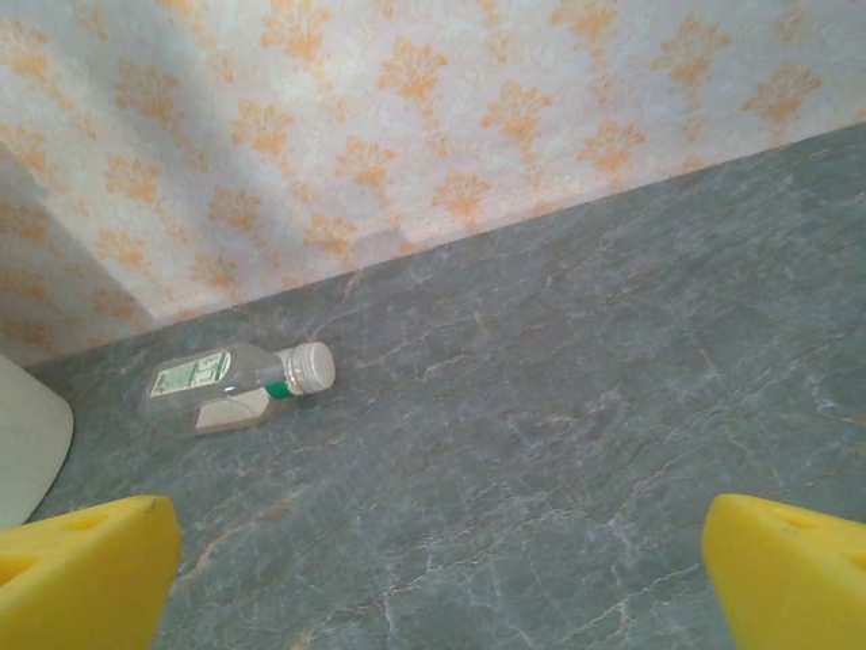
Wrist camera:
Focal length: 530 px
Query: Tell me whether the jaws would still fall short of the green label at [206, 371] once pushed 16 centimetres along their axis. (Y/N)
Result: Y
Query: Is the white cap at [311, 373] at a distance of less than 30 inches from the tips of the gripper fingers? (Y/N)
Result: Y
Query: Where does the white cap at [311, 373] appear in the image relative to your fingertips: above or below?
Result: above
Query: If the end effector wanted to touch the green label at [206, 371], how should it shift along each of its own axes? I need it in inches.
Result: 7.6 inches left / 6.1 inches down / 12.0 inches forward
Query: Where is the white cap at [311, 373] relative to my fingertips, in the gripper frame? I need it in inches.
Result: 4.0 inches left / 5.9 inches down / 11.5 inches forward
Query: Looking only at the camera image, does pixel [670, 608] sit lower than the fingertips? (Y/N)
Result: Y
